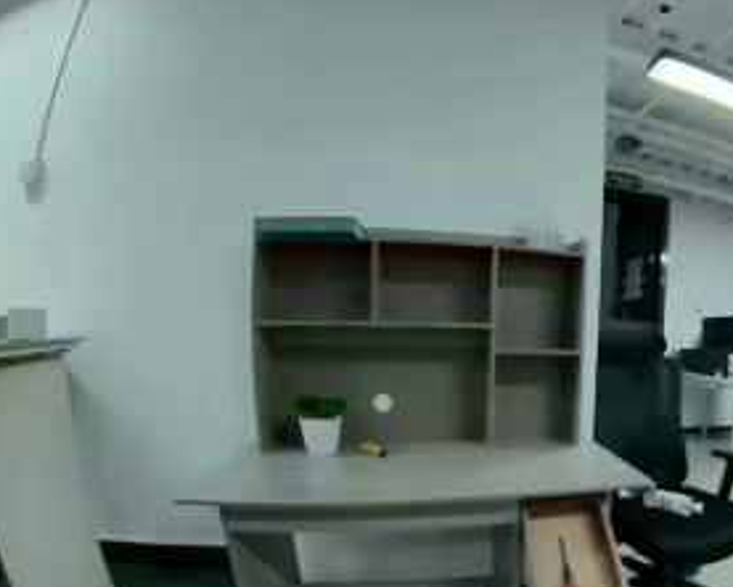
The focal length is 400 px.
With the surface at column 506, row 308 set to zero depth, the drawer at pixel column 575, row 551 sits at -49 centimetres.
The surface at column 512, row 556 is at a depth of 72 centimetres.
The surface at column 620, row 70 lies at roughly 216 centimetres from the camera.
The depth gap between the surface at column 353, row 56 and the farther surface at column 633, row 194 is 231 centimetres.
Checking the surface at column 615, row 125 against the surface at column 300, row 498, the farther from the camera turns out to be the surface at column 615, row 125.
